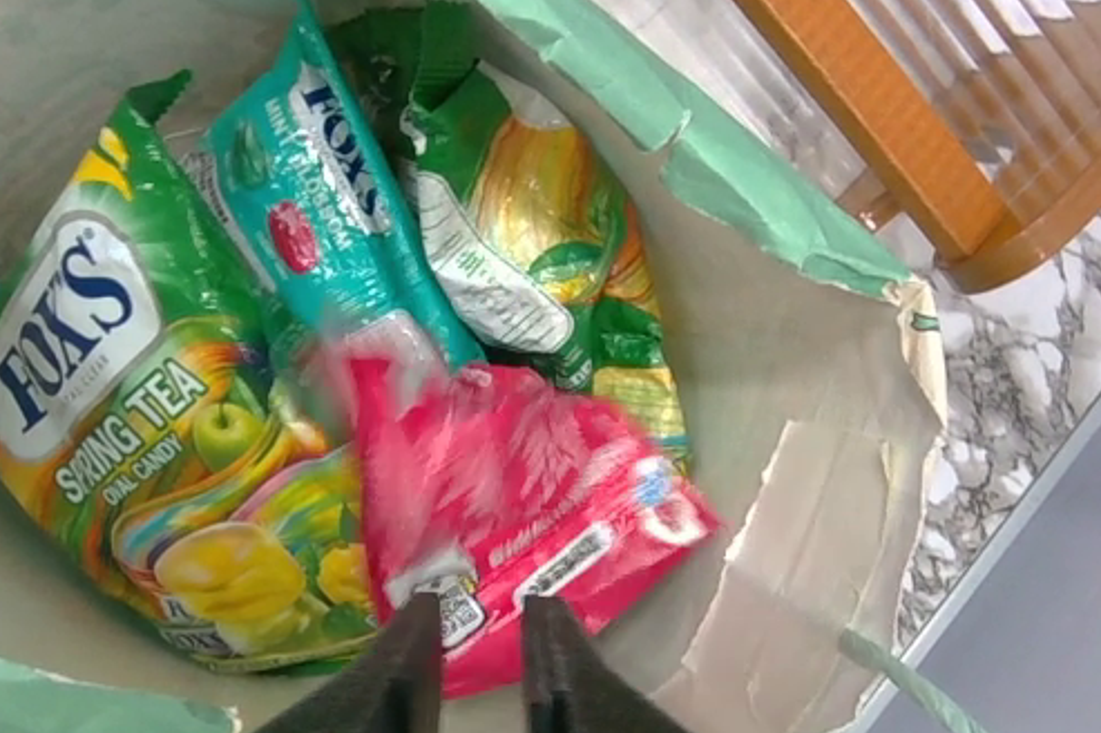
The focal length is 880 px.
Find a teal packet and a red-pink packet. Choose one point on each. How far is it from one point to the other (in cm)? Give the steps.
Teal packet: at (289, 168), depth ≈ 21.9 cm
Red-pink packet: at (508, 488), depth ≈ 20.3 cm
Offset across the image ≈ 9.7 cm
Depth offset = 21.9 - 20.3 = 1.6 cm
Distance = sqrt(offset across the image^2 + depth offset^2) = sqrt(9.7^2 + 1.6^2) = 9.8 cm
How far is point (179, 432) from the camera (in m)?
0.220
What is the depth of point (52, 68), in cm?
21.0
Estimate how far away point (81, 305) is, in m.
0.207
